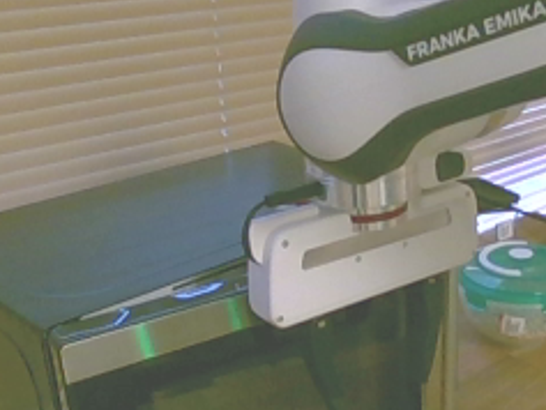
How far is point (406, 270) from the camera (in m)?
0.722
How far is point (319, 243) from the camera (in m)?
0.663
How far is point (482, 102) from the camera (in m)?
0.468
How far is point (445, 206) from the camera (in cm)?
73.2
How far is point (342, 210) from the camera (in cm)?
67.1
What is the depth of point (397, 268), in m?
0.716
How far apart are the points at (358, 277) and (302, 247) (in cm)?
5.8
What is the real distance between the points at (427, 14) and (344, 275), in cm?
25.6
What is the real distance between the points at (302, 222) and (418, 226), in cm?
10.7
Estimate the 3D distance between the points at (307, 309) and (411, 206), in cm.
11.3
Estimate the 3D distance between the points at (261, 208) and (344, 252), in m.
0.074
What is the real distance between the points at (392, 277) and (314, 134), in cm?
21.2
